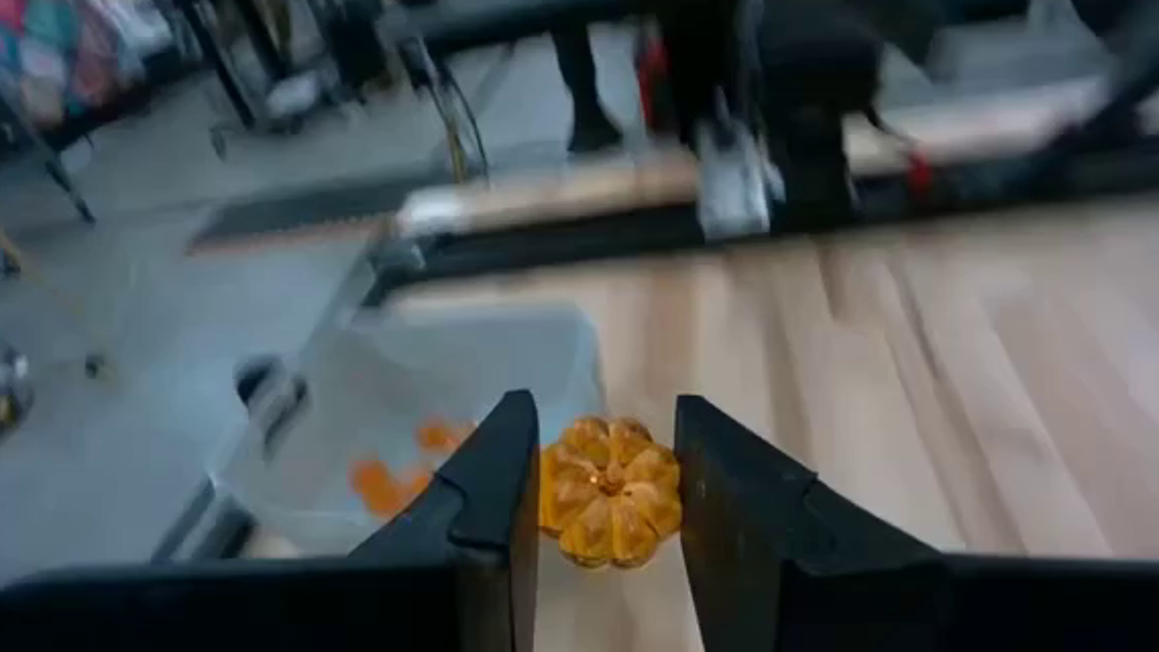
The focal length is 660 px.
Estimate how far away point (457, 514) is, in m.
0.07
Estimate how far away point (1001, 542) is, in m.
0.29
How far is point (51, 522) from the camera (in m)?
1.82
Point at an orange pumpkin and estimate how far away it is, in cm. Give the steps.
Pixel: (612, 508)
Edges: (611, 422), (611, 561)
Size in pixels = 561 - 422 = 139 px
True size: about 2.0 cm
Depth = focal length * true size / size in pixels = 660 * 2.0 / 139 = 9.5 cm
